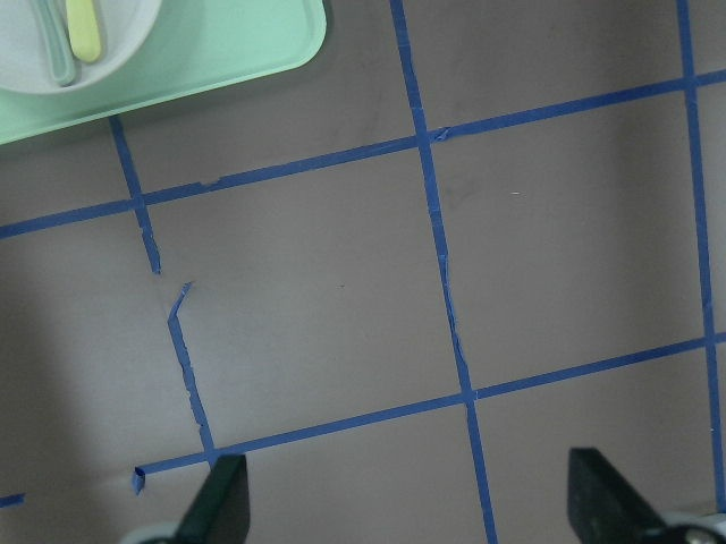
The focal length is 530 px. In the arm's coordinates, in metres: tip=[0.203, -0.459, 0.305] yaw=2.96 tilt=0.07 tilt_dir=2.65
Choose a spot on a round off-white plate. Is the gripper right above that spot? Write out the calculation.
Round off-white plate: at (125, 19)
Going straight down, the gripper lands at: (358, 295)
Offset right in the picture ≈ -0.176 m
Offset up in the picture ≈ 0.227 m
Picture right, in the arm's axes = (cos(yaw), sin(yaw)) = (cos(2.96), sin(2.96)) = (-0.984, 0.181)
Picture up, in the arm's axes = (-sin(yaw), cos(yaw)) = (-0.181, -0.984)
Move = offset right × picture right + offset up × picture up = -0.176 × (-0.984, 0.181) + 0.227 × (-0.181, -0.984) = (0.132, -0.255) m
New position = tip + move = (0.203, -0.459) + (0.132, -0.255) = (0.335, -0.714) m
Distance to move = √(0.132² + (-0.255)²) = 0.287 m
Lined up (within 0.02 m)? 0.287 ≥ 0.02, so no
